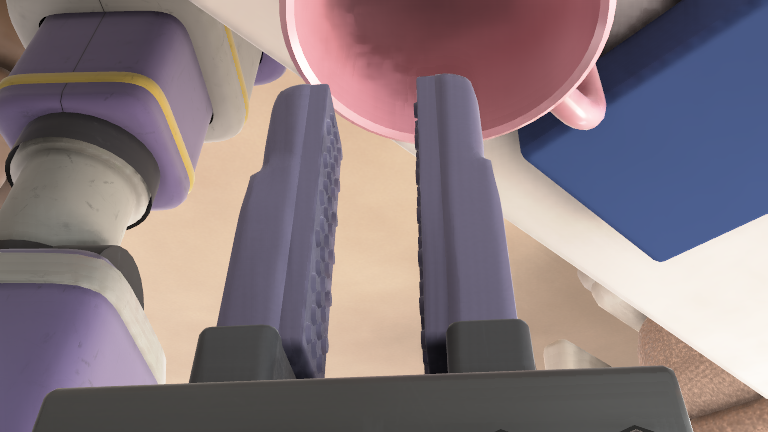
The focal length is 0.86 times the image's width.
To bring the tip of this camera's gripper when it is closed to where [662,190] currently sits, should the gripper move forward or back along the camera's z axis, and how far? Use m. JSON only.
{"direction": "forward", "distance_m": 0.185}

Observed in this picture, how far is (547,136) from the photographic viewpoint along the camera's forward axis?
294mm

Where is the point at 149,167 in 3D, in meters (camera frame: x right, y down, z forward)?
(-0.202, -0.042, 0.572)

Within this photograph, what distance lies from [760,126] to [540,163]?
9.2 cm

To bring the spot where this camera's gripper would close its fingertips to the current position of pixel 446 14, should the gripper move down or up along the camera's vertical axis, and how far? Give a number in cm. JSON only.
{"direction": "up", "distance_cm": 5.7}

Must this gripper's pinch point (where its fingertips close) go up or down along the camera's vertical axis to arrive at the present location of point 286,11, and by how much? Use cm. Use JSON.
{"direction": "up", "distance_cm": 3.5}

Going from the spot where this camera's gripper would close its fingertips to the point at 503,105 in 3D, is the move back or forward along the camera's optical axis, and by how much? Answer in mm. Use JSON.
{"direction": "forward", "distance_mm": 83}

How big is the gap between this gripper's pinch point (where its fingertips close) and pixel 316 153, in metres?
0.023

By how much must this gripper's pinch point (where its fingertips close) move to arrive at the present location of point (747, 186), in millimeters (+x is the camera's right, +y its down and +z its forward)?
(171, 6, 181)

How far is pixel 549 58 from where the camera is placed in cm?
20.6

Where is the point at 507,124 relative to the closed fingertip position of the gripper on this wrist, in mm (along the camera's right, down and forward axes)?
(40, -8, 78)

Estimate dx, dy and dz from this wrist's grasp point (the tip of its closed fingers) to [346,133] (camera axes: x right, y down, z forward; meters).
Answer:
(-0.089, -0.179, 1.474)

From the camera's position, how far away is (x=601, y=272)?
0.416 metres

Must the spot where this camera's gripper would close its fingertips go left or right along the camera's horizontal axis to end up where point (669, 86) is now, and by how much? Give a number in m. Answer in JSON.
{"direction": "right", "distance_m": 0.116}

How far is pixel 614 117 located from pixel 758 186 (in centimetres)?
8.7

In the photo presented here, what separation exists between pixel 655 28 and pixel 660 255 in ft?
0.431

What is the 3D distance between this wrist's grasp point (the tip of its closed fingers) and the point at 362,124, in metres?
0.080

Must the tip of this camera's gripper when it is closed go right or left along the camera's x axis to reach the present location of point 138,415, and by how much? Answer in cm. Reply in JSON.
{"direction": "left", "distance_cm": 2.5}

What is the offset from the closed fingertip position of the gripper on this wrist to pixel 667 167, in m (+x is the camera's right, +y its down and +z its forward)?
(0.130, -0.002, 0.174)

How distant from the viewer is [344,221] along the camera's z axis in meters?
1.856
